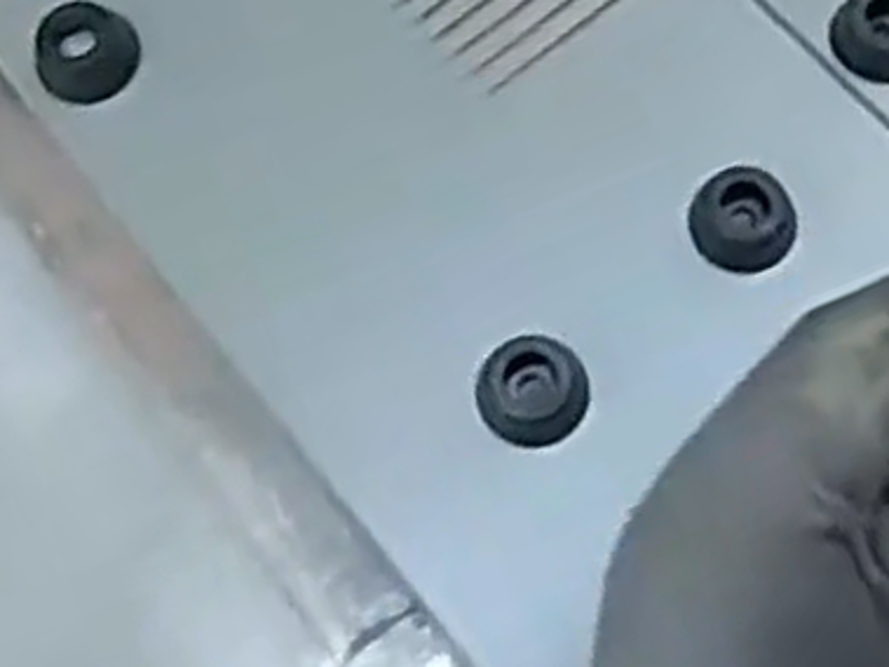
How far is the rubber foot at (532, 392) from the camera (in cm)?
36.5
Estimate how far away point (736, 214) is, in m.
0.374
